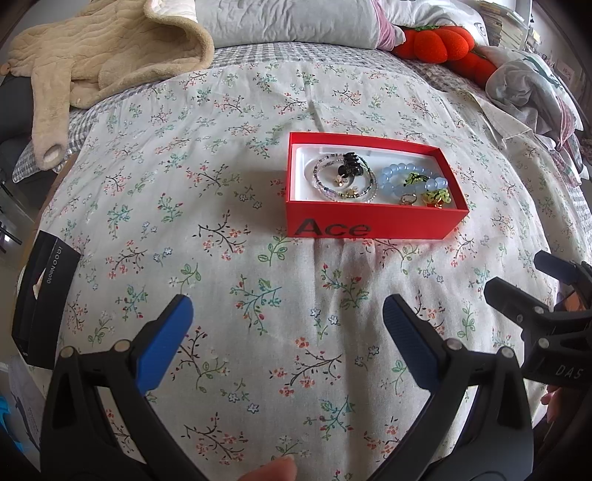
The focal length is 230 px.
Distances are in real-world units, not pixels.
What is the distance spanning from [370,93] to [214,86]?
306 millimetres

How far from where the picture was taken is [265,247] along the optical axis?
219 mm

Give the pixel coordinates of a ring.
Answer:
[407, 198]

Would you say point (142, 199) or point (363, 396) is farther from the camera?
point (142, 199)

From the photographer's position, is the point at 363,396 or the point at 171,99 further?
the point at 171,99

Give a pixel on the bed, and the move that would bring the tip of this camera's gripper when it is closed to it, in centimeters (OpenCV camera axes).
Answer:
(229, 177), offset (-6.6, -10.0, 12.7)

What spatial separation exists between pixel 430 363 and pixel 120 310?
256 millimetres

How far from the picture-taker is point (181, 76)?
0.351 metres

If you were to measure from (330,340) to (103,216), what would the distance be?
318 mm

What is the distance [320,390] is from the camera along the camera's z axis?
15.2cm

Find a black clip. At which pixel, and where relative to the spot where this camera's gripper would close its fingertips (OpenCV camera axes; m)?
(347, 166), offset (0.058, -0.098, 0.073)

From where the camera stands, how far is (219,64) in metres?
0.392

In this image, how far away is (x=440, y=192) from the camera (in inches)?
6.67

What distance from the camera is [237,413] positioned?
0.457ft

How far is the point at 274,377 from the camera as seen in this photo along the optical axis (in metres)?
0.158

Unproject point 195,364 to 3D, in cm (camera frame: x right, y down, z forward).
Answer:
(-7.9, 11.4, 16.3)

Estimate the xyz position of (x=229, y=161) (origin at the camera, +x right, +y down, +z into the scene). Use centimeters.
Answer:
(-7.4, -9.3, 28.0)

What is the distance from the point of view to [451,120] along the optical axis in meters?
0.350

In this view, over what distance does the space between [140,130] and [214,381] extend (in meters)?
0.462
